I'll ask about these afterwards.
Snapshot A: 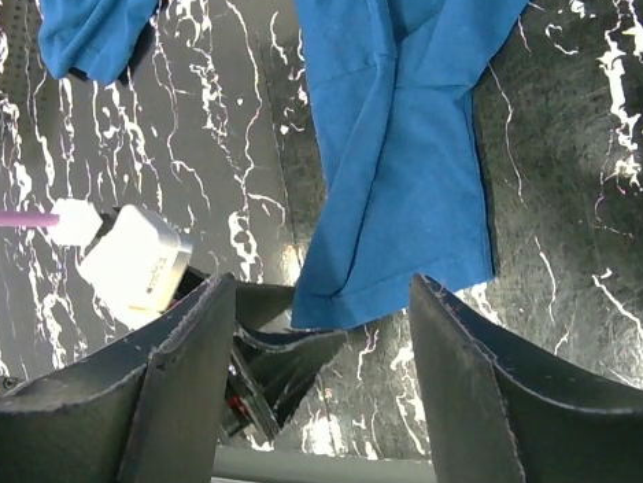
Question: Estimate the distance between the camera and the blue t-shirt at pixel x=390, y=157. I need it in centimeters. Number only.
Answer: 36.2

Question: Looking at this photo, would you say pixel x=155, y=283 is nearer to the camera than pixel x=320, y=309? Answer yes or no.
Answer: Yes

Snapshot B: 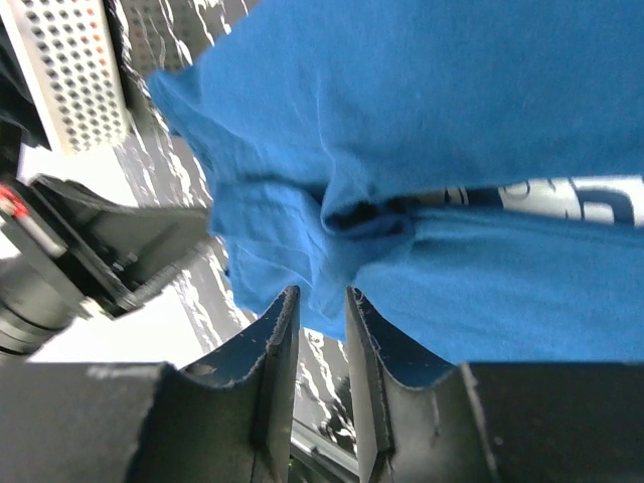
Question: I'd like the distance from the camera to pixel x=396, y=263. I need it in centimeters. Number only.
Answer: 18.3

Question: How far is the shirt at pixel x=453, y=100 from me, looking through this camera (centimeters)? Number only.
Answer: 14.1

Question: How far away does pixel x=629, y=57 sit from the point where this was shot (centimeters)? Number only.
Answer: 10.2

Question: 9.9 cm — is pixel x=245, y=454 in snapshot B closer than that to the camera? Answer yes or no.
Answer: Yes

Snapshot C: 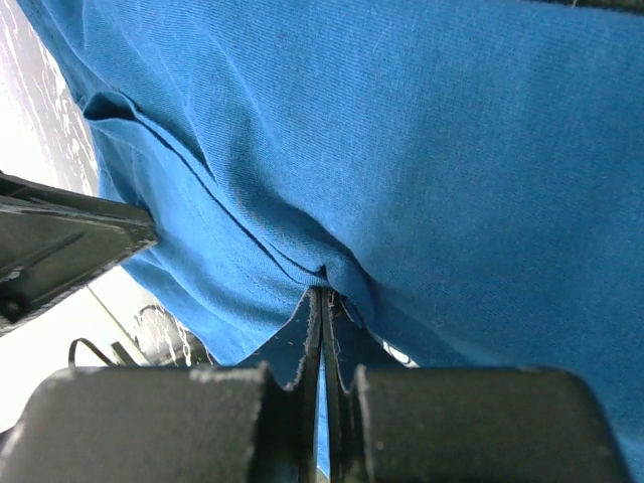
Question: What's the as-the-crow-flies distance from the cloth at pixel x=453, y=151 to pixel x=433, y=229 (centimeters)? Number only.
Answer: 2.1

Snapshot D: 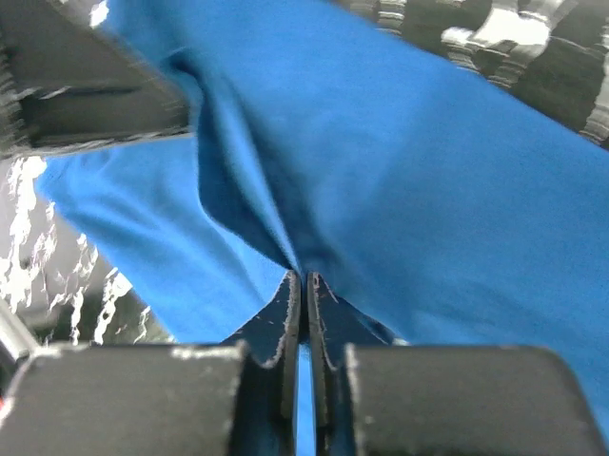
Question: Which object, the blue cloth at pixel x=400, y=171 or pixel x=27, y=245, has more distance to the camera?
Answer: pixel x=27, y=245

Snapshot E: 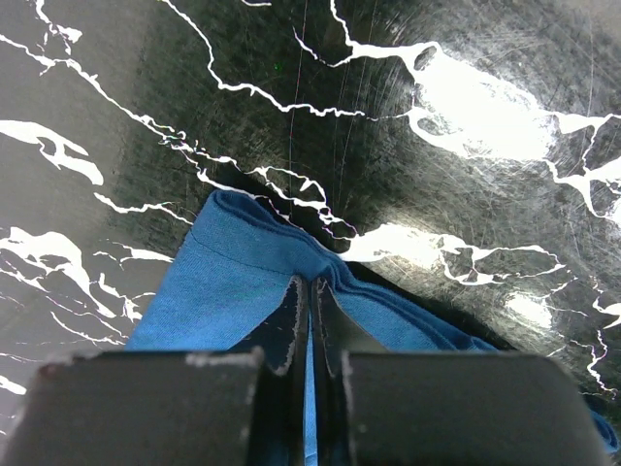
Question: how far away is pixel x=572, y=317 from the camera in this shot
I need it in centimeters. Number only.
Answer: 15.0

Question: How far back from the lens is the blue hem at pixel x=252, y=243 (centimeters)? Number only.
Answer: 13.7

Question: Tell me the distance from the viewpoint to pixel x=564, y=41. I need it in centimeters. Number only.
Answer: 10.0

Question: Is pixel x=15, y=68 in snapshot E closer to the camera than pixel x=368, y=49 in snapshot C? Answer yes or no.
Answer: No

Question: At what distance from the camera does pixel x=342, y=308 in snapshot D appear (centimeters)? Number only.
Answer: 10.4

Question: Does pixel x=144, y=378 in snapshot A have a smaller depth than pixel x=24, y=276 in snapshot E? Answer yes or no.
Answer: Yes

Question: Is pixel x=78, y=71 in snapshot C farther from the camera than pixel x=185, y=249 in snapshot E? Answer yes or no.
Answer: Yes

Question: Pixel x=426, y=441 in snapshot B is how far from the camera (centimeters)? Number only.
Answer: 4.7

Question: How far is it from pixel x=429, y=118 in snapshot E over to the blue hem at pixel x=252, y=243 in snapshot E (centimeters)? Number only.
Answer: 7.2

